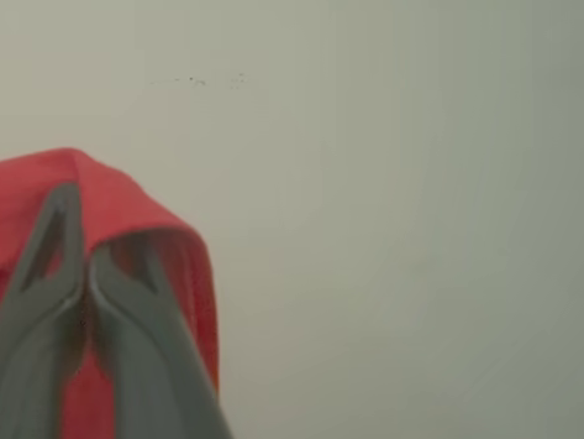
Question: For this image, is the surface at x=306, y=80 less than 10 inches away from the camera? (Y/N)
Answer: Y

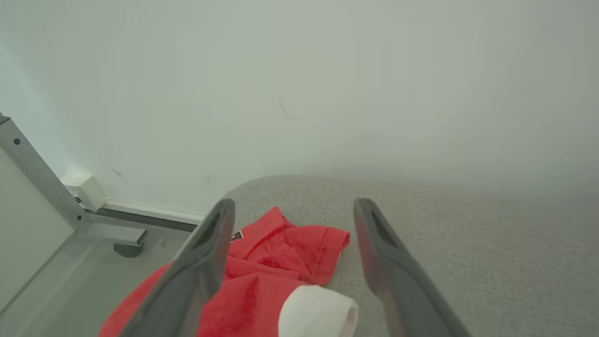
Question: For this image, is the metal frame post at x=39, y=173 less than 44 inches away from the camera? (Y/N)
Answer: Y

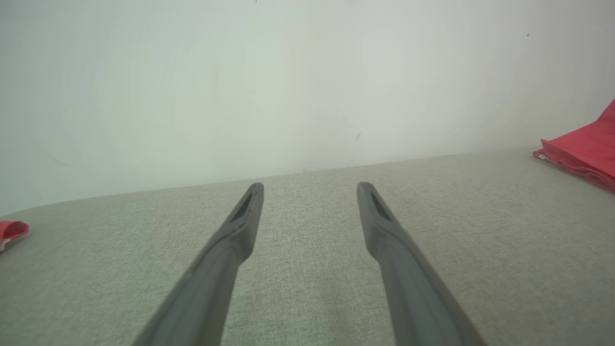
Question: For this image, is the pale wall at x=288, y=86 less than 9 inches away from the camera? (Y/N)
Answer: N

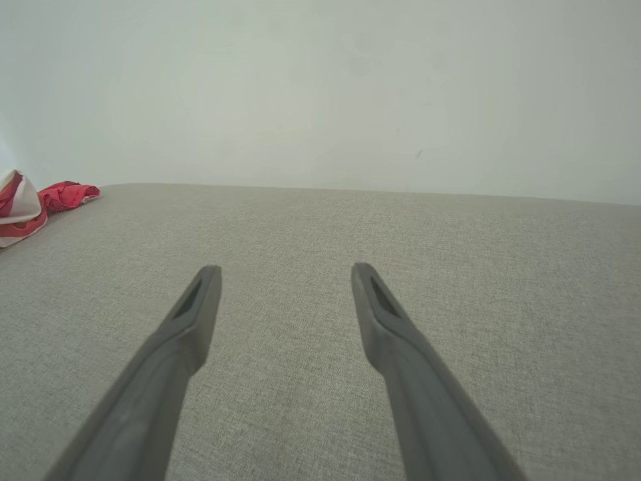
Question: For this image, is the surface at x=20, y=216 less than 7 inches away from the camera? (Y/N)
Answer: N

